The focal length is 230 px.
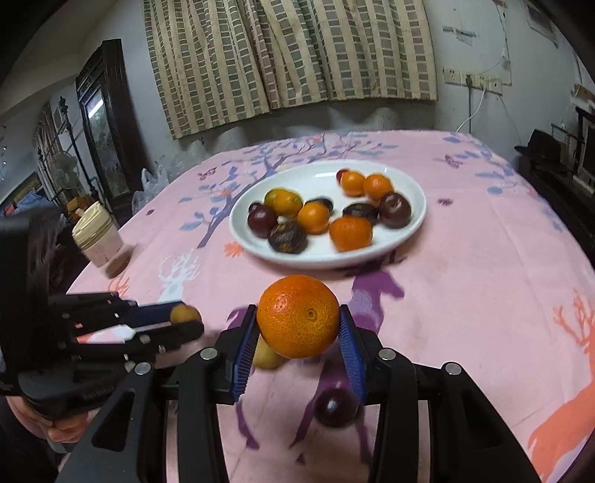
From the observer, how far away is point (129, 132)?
1086 millimetres

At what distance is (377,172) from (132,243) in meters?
0.475

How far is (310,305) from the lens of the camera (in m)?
0.106

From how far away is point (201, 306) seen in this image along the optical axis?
0.225 meters

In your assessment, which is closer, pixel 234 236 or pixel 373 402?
pixel 373 402

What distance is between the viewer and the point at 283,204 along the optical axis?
270 millimetres

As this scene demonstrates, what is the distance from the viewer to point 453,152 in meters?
0.410

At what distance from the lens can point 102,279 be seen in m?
0.310

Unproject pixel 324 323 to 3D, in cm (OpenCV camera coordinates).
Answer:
(1.2, 3.3, 10.4)

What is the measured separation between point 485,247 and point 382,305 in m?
0.146

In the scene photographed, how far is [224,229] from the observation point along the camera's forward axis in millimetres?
327

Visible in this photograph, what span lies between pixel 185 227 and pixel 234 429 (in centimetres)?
33.4

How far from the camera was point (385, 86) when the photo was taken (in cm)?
67.3

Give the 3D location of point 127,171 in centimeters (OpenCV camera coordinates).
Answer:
(-118.4, -56.6, 118.3)

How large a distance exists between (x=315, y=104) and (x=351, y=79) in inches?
9.41

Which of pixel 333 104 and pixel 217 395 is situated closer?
pixel 217 395

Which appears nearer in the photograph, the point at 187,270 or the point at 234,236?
the point at 234,236
